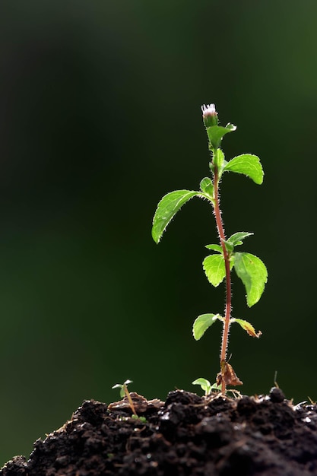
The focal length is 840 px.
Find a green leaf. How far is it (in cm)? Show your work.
Location: (251, 275)
Edge pixels: (245, 253), (258, 300)
Apparent size = √((258 - 245)² + (300 - 253)²) = 49 px
Actual size ≈ 1.5 cm
Depth = focal length × actual size / apparent size = 840 × 1.5 / 49 = 25.7 cm
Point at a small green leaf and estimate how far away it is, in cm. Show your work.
Location: (169, 211)
Edge pixels: (152, 236), (185, 190)
Apparent size = √((185 - 152)² + (236 - 190)²) = 57 px
Actual size ≈ 1.8 cm
Depth = focal length × actual size / apparent size = 840 × 1.8 / 57 = 26.5 cm
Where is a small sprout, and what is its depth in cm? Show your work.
Location: (225, 245)
Edge pixels: (211, 103), (225, 391)
Apparent size = √((225 - 211)² + (391 - 103)²) = 288 px
Actual size ≈ 9.2 cm
Depth = focal length × actual size / apparent size = 840 × 9.2 / 288 = 26.8 cm
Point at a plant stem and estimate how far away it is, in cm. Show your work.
Location: (227, 273)
Edge pixels: (216, 166), (225, 391)
Apparent size = √((225 - 216)² + (391 - 166)²) = 225 px
Actual size ≈ 7.2 cm
Depth = focal length × actual size / apparent size = 840 × 7.2 / 225 = 26.9 cm
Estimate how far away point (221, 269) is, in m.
0.277
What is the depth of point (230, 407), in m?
0.240
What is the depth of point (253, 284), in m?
0.258
